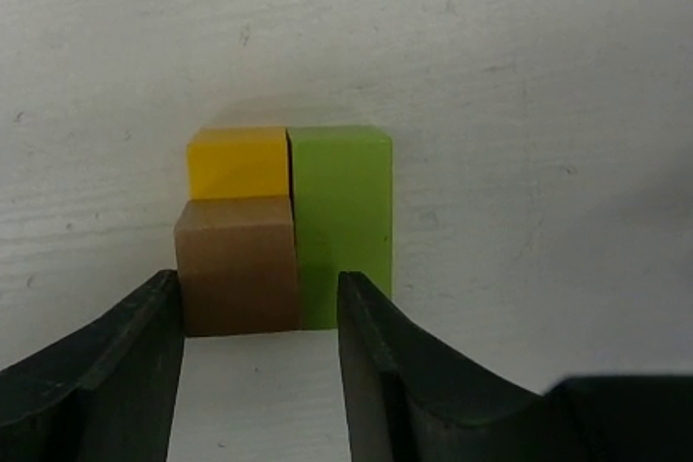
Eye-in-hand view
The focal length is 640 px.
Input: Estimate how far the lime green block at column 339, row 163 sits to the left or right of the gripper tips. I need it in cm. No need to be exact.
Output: right: 2
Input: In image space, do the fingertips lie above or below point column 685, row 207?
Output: Below.
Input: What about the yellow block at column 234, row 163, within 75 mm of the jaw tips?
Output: Yes.
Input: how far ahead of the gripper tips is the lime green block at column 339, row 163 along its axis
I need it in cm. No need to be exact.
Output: 3
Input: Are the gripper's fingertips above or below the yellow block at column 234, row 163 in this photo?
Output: Below.
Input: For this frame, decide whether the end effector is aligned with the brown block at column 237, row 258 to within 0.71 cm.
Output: No.
